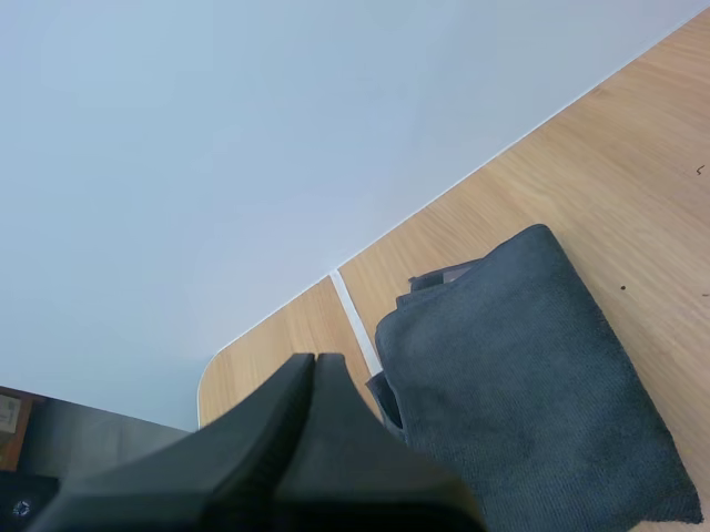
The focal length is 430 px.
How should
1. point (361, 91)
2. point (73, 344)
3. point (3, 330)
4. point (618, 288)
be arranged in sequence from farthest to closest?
point (73, 344) > point (3, 330) > point (361, 91) > point (618, 288)

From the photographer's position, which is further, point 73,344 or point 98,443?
point 98,443

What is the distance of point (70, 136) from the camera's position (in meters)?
0.308

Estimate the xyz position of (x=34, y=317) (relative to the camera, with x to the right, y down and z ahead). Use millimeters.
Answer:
(-308, 51, 401)

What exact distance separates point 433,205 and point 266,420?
41.3 cm

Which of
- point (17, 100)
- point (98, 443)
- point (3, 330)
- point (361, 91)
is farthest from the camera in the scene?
point (98, 443)

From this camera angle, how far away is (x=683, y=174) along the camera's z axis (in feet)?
1.136

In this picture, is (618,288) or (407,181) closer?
(618,288)

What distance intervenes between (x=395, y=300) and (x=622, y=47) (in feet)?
1.099

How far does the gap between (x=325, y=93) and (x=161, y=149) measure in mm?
138

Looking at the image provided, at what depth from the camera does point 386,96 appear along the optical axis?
14.63 inches

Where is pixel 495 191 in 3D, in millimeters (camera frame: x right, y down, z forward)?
(135, -74, 436)

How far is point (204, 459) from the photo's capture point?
0.204ft

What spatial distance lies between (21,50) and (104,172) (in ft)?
0.300

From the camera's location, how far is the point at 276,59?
0.320 meters

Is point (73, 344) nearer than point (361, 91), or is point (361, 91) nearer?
point (361, 91)

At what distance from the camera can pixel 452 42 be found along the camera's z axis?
0.358m

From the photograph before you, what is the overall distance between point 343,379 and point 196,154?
302mm

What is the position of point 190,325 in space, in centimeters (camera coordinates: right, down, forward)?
(-19.2, 6.9, 47.9)

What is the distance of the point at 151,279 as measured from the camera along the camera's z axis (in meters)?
0.419

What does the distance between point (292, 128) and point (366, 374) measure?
230mm

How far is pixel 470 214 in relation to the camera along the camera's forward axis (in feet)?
1.435

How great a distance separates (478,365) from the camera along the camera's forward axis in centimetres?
32.5
